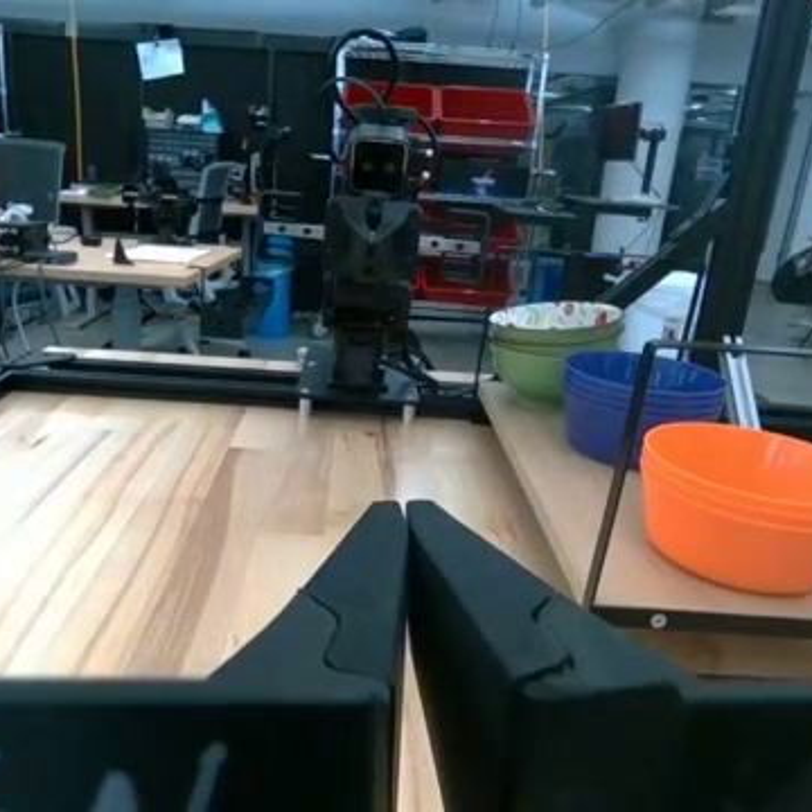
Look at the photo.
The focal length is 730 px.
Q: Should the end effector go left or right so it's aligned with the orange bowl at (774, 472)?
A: right
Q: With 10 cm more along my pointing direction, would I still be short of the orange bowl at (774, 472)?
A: yep
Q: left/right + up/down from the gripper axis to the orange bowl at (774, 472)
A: right 26.1 cm, then down 13.5 cm
